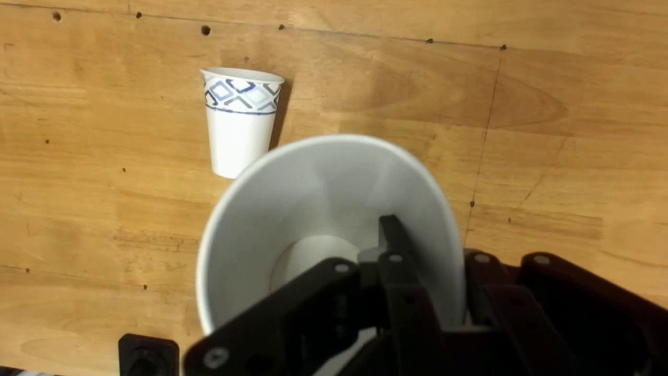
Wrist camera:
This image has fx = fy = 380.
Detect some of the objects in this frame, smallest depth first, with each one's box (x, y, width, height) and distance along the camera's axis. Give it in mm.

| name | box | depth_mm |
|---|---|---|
| white paper cup | [201, 67, 83, 112] | 336 |
| black plastic part | [118, 334, 61, 42] | 484 |

